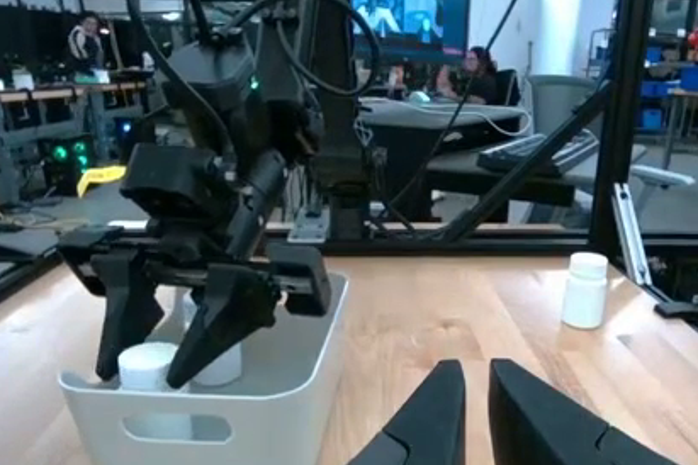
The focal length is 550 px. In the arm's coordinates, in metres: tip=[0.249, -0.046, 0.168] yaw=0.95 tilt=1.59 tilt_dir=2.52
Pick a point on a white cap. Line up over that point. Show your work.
White cap: pixel (146, 360)
Spot straight below the gripper: below the picture
Error right in the picture ≈ -0.171 m
Error up in the picture ≈ 0.198 m
Picture right, in the arm's axes = (cos(yaw), sin(yaw)) = (cos(0.95), sin(0.95)) = (0.582, 0.813)
Picture up, in the arm's axes = (-sin(yaw), cos(yaw)) = (-0.813, 0.582)
Move = error right × picture right + error up × picture up = -0.171 × (0.582, 0.813) + 0.198 × (-0.813, 0.582) = (-0.260, -0.024) m
Goal = tip + move = (0.249, -0.046) + (-0.260, -0.024) = (-0.011, -0.070) m
Distance to move = √((-0.260)² + (-0.024)²) = 0.261 m
Lined up before the move (within 0.02 m)? 0.261 ≥ 0.02, so no
